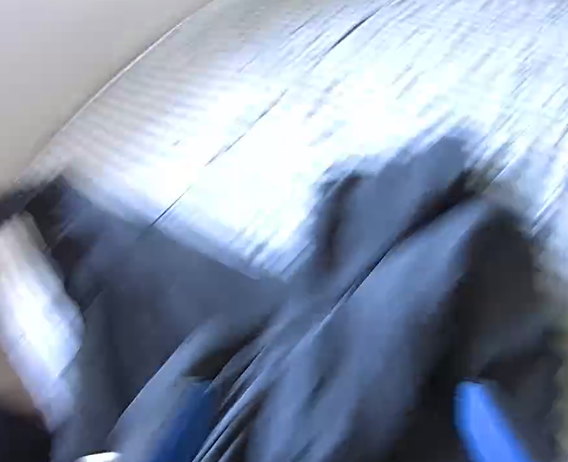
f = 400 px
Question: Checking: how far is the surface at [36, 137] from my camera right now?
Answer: 65.7 cm

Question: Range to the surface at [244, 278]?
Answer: 35.2 cm

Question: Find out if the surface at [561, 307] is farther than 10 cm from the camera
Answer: yes

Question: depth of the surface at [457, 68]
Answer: 45.5 cm

